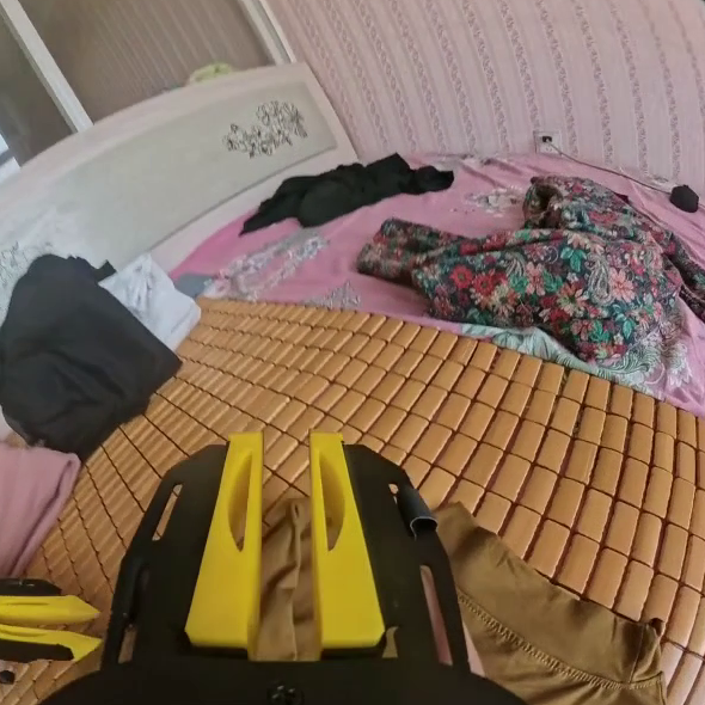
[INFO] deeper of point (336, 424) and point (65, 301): point (65, 301)
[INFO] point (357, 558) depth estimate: 2.6 in
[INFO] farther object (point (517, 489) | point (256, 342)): point (256, 342)
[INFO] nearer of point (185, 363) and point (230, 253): point (185, 363)
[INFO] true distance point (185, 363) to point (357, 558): 19.0 in
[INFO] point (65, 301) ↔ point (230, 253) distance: 19.6 in
